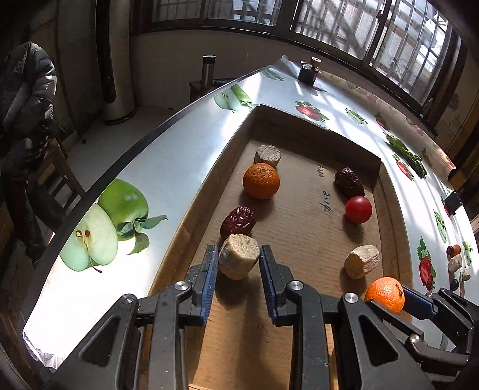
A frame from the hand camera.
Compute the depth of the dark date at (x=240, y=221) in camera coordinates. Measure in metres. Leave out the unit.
0.135
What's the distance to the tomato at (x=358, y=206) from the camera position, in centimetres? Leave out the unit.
15.7
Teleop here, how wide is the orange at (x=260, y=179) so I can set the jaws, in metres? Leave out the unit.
0.032
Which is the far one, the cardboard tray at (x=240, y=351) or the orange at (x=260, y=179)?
orange
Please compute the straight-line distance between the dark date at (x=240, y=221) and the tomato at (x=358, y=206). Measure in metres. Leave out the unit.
0.122
